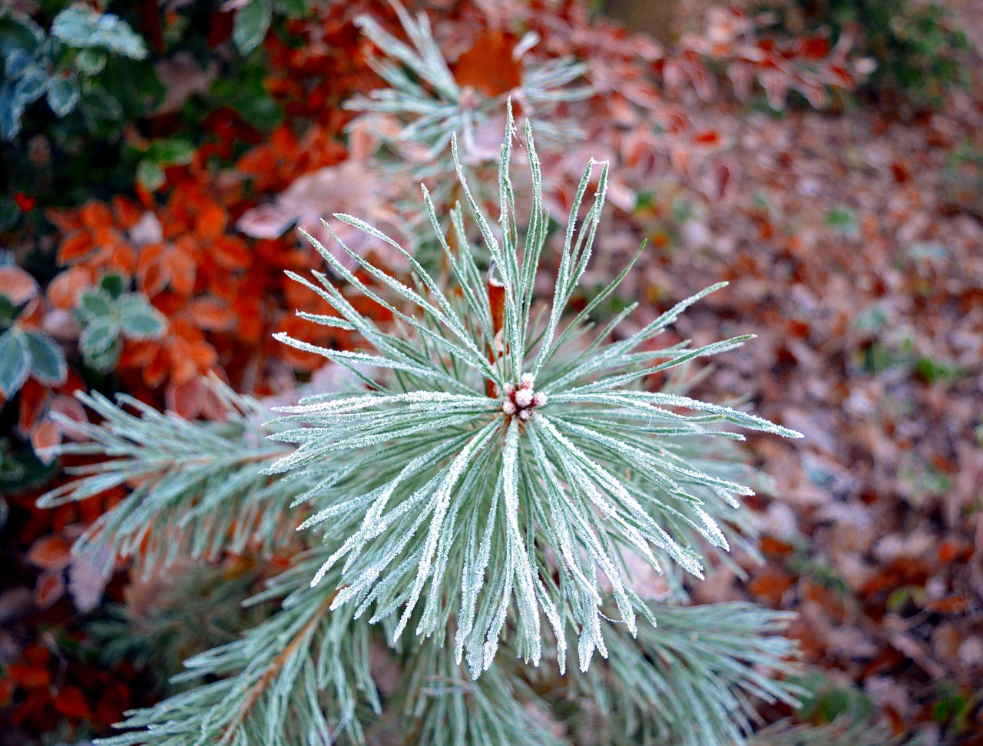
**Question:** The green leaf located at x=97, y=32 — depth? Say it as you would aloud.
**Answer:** twenty-nine centimetres

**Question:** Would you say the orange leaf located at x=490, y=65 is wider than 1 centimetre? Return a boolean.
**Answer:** true

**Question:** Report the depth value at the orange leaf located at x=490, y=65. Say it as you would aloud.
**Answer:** twenty-eight centimetres

